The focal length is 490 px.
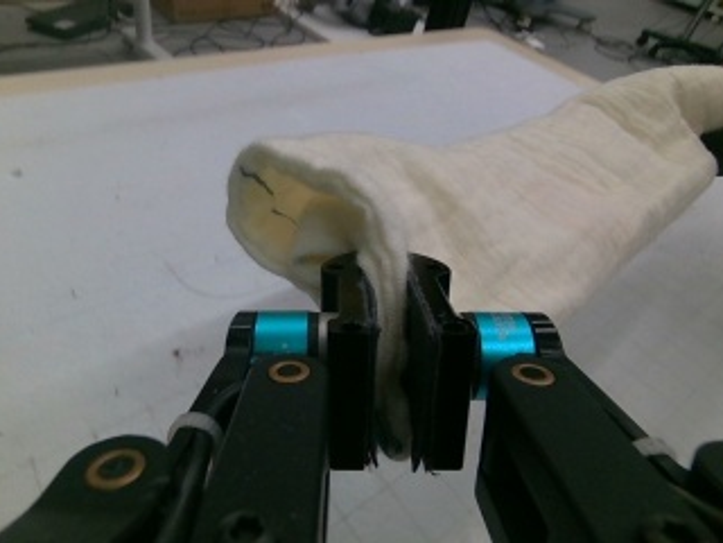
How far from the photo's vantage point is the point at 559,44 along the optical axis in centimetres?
288.9

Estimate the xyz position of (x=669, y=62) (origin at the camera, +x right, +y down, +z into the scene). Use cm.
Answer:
(180.0, -122.5, 296.2)

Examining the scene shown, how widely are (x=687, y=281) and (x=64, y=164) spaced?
0.376 metres

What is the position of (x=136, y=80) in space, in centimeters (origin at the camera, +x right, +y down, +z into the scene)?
(-16.9, -14.4, 35.8)

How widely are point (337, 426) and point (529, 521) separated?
0.030 meters

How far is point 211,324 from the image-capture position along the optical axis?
0.697 feet

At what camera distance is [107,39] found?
1854mm

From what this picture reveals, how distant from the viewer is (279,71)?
1.355 ft

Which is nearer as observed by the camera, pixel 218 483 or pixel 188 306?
pixel 218 483

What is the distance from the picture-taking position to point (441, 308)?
0.277 ft

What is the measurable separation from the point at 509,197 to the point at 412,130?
22.4 cm

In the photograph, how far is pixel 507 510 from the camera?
7.0cm

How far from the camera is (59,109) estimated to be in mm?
311

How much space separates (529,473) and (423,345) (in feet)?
0.092

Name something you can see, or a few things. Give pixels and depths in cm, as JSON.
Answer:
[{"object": "cloth", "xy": [532, 204], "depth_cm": 17.6}]

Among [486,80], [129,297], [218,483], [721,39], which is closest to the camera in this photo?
[218,483]

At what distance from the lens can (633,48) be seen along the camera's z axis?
3081 millimetres

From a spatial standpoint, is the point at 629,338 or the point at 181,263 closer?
the point at 181,263
